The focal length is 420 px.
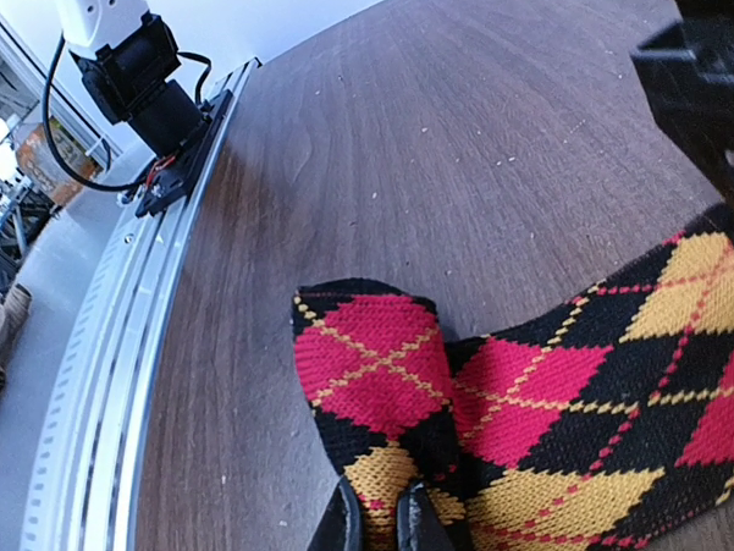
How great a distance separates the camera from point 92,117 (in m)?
0.539

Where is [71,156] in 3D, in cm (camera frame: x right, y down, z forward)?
(-50.3, -20.0, 56.1)

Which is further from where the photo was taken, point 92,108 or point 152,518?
point 92,108

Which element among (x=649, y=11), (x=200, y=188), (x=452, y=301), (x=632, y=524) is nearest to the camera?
(x=632, y=524)

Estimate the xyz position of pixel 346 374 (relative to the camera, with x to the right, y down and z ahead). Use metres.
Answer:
(-0.005, 0.022, 0.089)

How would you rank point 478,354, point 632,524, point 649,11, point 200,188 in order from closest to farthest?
point 632,524 < point 478,354 < point 649,11 < point 200,188

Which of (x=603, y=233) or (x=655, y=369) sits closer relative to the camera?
(x=655, y=369)

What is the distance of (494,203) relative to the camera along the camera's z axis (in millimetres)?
146

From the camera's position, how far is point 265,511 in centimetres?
11.6

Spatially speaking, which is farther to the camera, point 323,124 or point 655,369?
point 323,124

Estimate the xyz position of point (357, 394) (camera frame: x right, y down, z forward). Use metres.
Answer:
(-0.002, 0.026, 0.087)

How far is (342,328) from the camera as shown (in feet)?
0.310

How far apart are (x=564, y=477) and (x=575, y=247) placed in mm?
71

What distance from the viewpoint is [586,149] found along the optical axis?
0.139 m

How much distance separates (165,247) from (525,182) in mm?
229

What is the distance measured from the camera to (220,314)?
187 millimetres

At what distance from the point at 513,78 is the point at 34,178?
2.530 feet

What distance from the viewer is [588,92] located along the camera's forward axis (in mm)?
156

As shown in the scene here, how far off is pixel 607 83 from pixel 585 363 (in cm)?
13.9

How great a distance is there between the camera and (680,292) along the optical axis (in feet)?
0.269

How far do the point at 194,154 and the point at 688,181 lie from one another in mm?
339

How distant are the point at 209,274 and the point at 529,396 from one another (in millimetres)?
175

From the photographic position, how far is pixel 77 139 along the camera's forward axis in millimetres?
542
